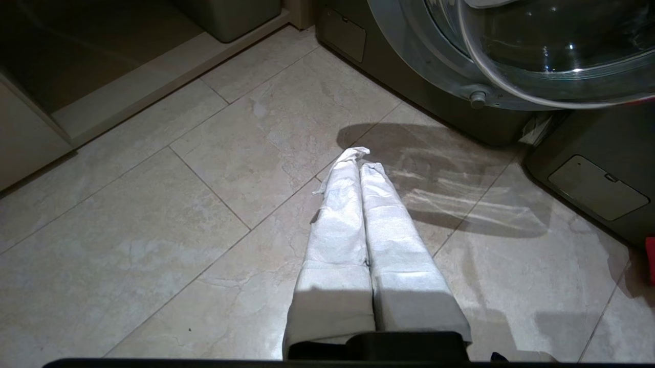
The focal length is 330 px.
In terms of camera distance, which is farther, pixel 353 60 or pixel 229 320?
pixel 353 60

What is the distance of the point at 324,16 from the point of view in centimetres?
95.8

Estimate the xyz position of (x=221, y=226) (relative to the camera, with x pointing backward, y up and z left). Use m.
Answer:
(-0.749, -0.091, 0.238)

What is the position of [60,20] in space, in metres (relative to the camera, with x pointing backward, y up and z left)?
(-0.967, 0.482, 0.778)

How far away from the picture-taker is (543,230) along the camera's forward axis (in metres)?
0.77

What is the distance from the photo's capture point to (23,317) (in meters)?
0.65

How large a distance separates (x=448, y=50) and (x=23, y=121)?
0.80m

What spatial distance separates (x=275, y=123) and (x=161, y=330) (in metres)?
0.54

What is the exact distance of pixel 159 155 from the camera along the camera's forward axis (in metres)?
0.84

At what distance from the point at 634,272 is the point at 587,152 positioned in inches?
11.96

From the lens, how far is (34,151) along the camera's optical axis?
71.6 centimetres

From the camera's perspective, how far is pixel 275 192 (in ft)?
2.61

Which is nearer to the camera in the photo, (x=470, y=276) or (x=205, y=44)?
(x=470, y=276)

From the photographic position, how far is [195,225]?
2.457 feet

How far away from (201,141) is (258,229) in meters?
0.29

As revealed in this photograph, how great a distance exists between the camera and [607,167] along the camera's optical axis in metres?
0.65

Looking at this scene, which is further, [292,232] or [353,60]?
[353,60]

